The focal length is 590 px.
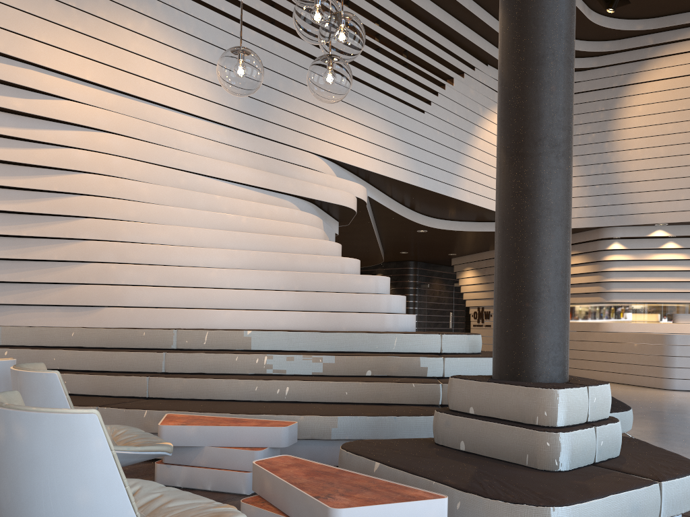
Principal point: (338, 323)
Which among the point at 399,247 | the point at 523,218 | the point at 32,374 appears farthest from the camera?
the point at 399,247

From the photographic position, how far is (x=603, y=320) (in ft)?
36.9

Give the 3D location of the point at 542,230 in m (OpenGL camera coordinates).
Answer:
(0.99, 0.45, -2.89)

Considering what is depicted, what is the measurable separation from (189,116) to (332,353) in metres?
2.59

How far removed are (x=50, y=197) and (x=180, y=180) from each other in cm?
113

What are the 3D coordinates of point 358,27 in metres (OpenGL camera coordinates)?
(0.07, 1.02, -2.05)

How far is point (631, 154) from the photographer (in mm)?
9868

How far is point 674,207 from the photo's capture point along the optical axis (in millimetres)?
9553

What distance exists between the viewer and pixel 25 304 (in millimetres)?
5155

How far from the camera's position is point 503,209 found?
9.83 ft

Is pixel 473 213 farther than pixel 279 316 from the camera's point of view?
Yes

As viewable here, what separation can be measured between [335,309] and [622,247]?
704 centimetres

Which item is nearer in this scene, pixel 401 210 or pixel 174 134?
pixel 174 134

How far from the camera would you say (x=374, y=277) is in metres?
5.56

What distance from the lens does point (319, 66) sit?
2.10 metres

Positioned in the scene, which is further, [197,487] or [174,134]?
[174,134]

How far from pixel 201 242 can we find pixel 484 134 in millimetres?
6028

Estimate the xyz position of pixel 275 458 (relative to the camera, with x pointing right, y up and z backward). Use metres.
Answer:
(-0.28, -0.61, -2.67)

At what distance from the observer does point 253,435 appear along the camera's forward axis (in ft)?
11.4

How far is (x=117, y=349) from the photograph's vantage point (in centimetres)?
491

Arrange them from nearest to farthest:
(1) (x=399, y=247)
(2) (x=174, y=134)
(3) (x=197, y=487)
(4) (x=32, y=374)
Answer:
(4) (x=32, y=374) → (3) (x=197, y=487) → (2) (x=174, y=134) → (1) (x=399, y=247)

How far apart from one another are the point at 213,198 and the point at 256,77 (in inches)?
140

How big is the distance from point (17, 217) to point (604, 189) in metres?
8.97
